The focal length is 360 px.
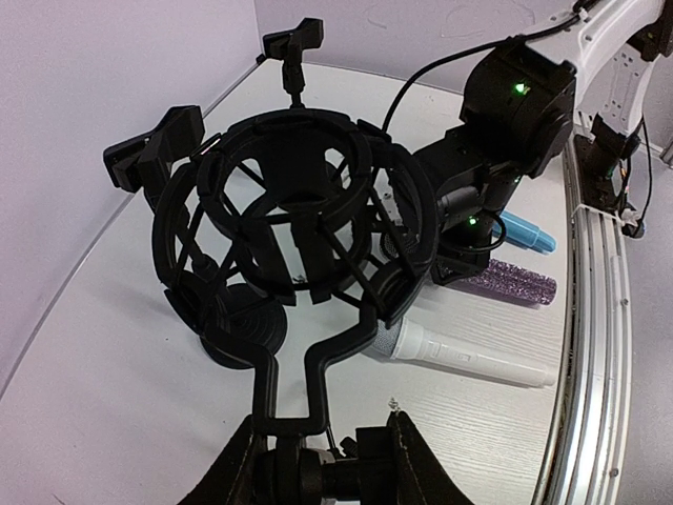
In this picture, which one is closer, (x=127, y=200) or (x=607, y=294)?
(x=607, y=294)

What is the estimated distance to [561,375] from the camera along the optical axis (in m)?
0.369

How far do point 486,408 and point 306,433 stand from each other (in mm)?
358

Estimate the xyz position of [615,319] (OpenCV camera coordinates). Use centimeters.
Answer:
(40.7, 10.3, 38.5)

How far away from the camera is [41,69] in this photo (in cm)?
33.7

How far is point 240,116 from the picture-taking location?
2.189ft

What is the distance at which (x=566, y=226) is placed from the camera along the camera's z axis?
49.2 centimetres

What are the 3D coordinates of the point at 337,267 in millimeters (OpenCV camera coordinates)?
(3, 6, 107)

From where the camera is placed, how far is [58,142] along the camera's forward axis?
0.410 metres

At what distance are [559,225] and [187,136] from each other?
1.775 feet

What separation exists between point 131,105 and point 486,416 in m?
0.699

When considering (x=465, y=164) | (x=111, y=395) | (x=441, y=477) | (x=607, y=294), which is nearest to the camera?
(x=441, y=477)

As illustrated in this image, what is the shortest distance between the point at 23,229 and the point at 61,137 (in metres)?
0.147

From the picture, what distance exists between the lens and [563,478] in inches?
11.35

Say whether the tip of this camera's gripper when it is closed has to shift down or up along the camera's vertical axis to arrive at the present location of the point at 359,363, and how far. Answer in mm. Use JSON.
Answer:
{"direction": "down", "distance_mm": 82}

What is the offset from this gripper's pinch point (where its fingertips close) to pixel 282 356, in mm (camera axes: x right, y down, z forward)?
(-52, 76, 311)

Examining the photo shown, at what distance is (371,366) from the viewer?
0.392 metres

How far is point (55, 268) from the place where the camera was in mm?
465

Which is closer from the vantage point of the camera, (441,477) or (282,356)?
(441,477)

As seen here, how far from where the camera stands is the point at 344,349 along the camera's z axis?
0.092 meters

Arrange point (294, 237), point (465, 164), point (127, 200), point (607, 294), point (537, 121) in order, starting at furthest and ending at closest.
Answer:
point (127, 200) → point (607, 294) → point (465, 164) → point (537, 121) → point (294, 237)

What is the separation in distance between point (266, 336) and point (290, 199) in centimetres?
29.7

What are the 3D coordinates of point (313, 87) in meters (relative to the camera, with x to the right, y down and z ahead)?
(-0.027, -0.336, 0.714)

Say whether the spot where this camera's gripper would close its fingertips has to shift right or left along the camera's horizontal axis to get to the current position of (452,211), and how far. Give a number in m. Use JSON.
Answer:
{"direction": "right", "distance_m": 0.094}

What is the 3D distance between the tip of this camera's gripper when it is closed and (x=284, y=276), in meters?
0.047

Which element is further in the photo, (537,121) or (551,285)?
(551,285)

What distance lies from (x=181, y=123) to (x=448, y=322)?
14.30 inches
